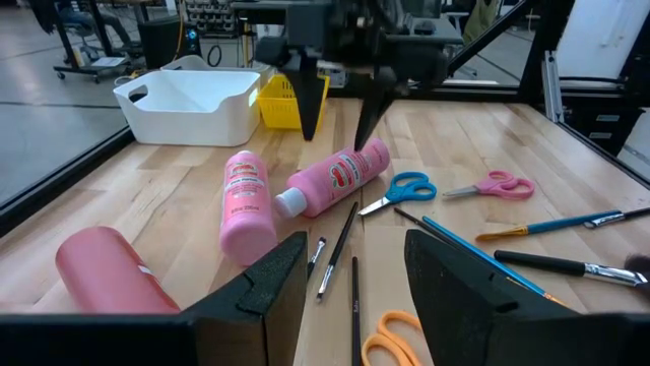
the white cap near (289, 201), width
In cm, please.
3.1

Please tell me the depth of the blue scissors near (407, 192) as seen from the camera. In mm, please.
393

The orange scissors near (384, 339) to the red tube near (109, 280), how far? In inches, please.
7.5

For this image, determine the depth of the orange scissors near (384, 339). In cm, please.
23.4

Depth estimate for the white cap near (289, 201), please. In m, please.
0.327

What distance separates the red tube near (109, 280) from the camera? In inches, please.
8.5

